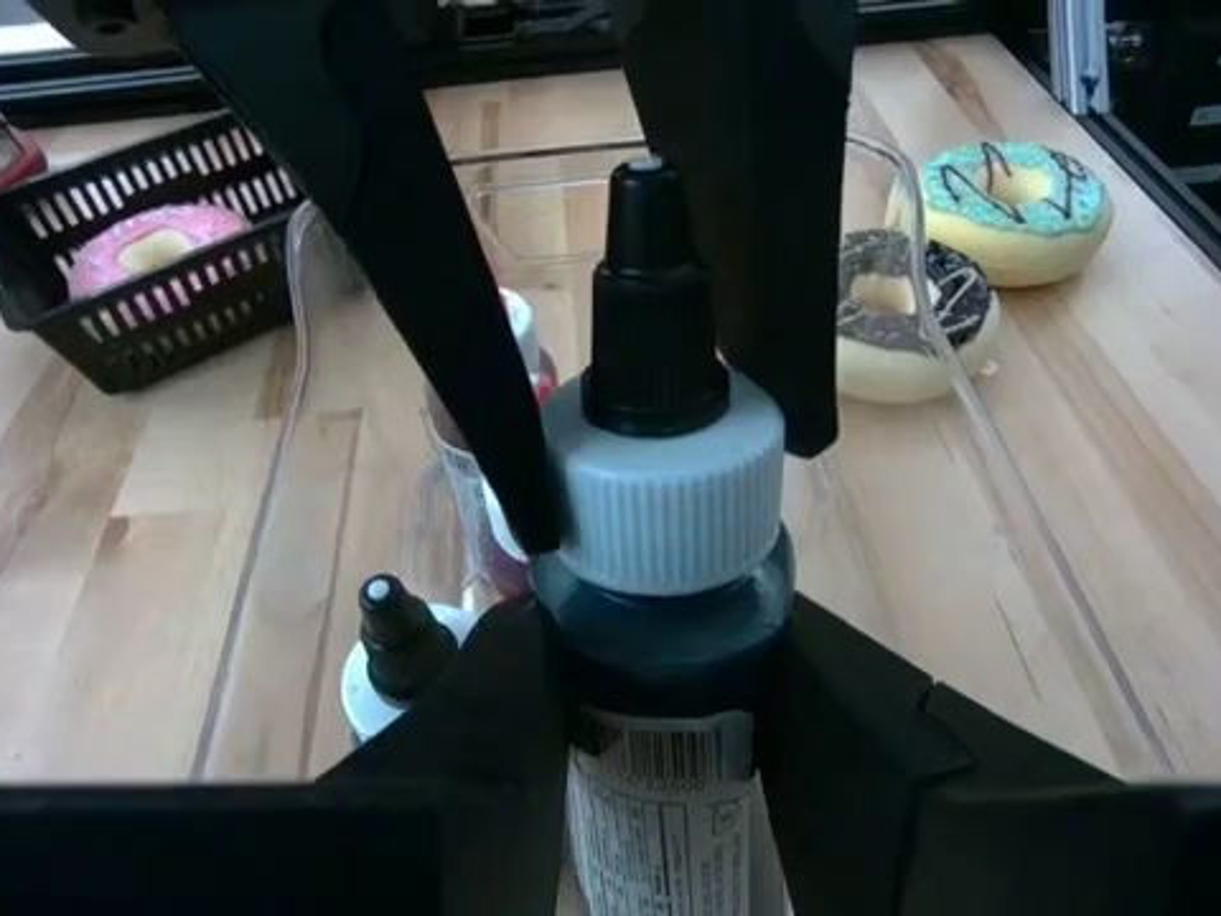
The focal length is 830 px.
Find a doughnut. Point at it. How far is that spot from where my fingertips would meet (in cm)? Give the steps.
Where the fingertips would meet: pixel (663, 609), depth ~ 11.0 cm
Doughnut: pixel (1018, 202), depth ~ 34.3 cm
Ahead = object depth - fingertip depth = 34.3 - 11.0 = 23.3 cm
Right of the fingertips ~ 17.1 cm
Down from the fingertips ~ -12.9 cm
Distance = sqrt(ahead**2 + right**2 + down**2) = sqrt(23.3**2 + 17.1**2 + (-12.9)**2) = 31.6 cm
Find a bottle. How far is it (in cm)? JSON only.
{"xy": [413, 632], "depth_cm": 12.8}
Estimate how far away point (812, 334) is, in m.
0.084
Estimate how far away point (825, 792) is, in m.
0.075
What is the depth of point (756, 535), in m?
0.081
